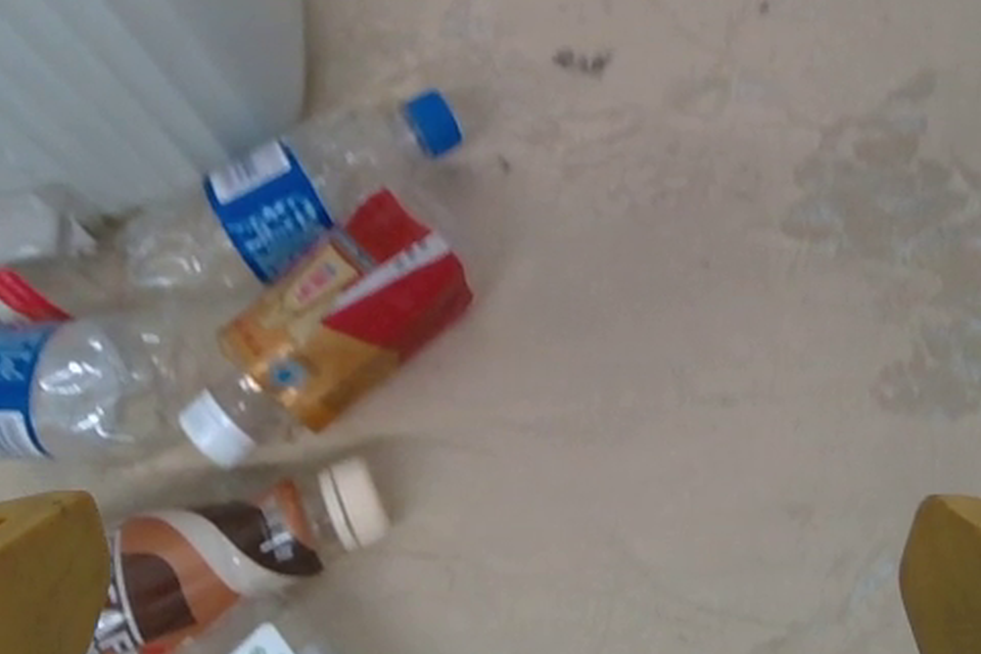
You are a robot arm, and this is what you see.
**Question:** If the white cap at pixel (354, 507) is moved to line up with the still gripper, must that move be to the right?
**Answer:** yep

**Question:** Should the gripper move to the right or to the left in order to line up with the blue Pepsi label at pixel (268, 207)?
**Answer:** left

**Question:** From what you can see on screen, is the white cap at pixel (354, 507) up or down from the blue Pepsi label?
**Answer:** down

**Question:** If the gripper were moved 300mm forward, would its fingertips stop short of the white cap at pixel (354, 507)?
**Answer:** nope

